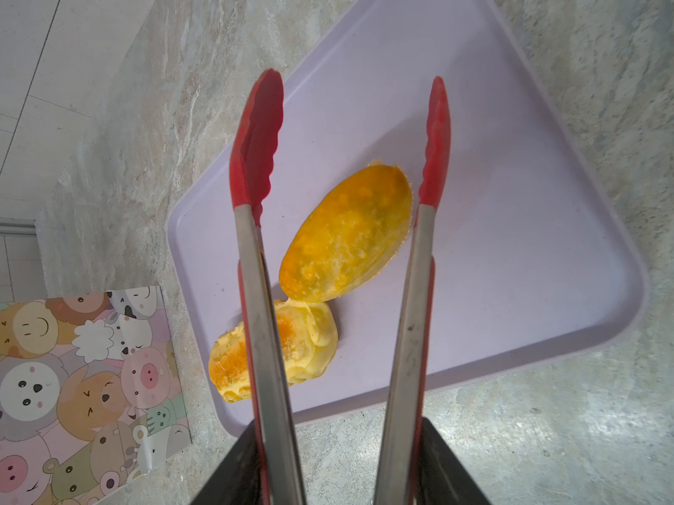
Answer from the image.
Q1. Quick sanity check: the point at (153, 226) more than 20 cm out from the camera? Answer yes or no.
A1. yes

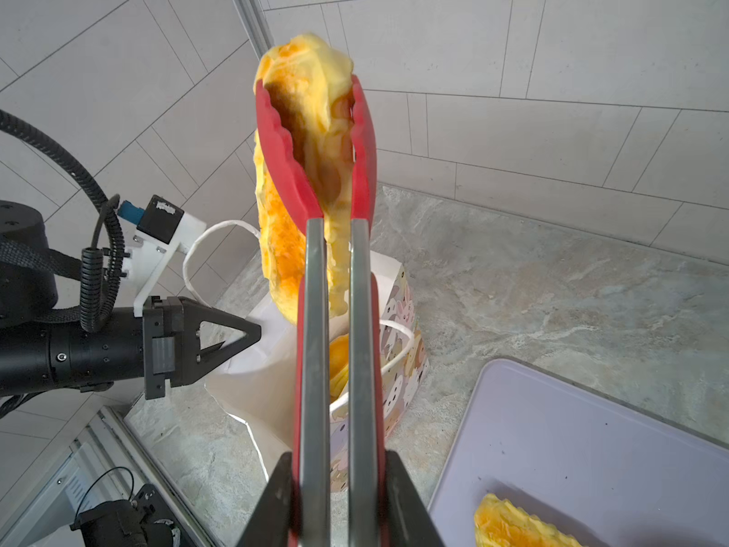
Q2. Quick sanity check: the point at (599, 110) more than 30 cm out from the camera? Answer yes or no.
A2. yes

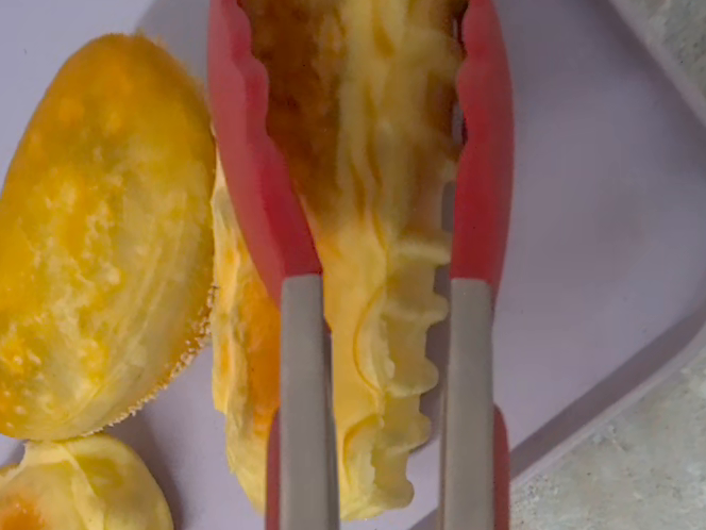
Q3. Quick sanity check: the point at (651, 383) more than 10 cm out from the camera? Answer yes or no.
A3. yes

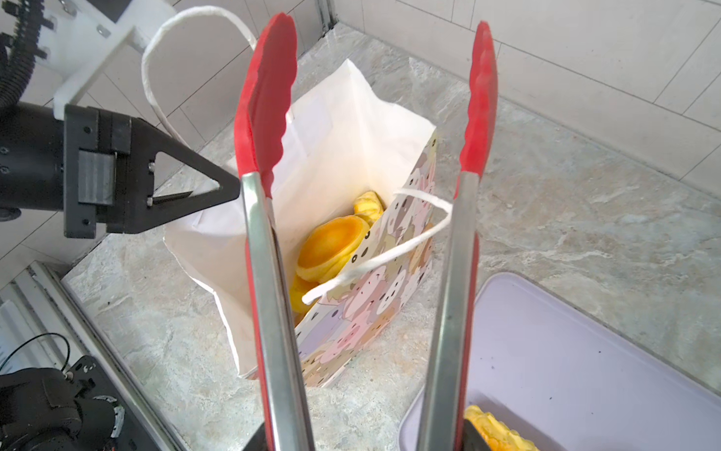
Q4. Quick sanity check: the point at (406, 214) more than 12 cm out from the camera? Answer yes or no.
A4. yes

